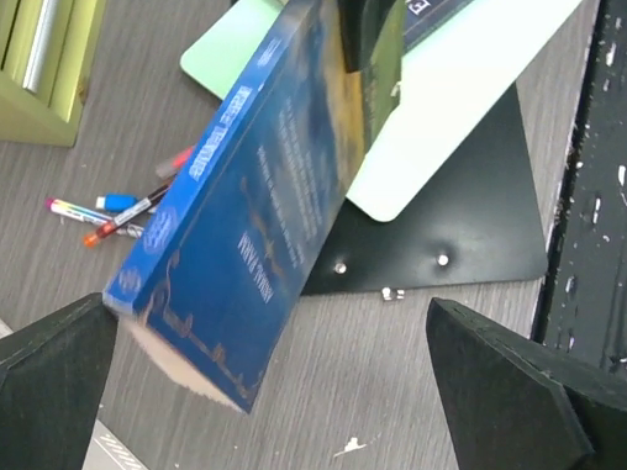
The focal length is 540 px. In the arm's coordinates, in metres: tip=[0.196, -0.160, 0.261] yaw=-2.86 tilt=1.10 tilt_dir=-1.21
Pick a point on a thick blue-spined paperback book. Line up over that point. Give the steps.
Thick blue-spined paperback book: pixel (207, 283)
Where the gripper would land: (327, 339)
Gap right in the image ≈ -0.022 m
Gap up in the image ≈ 0.008 m
Image right, in the arm's axes = (cos(yaw), sin(yaw)) = (cos(-2.86), sin(-2.86)) = (-0.961, -0.278)
Image up, in the arm's axes = (-sin(yaw), cos(yaw)) = (0.278, -0.961)
Move = gap right · image right + gap up · image up = -0.022 · (-0.961, -0.278) + 0.008 · (0.278, -0.961) = (0.023, -0.002) m
New position = tip + move = (0.196, -0.160) + (0.023, -0.002) = (0.219, -0.162) m
Length of the move = √(0.023² + (-0.002)²) = 0.023 m
Lined up before the move (within 0.02 m)? 0.023 ≥ 0.02, so no
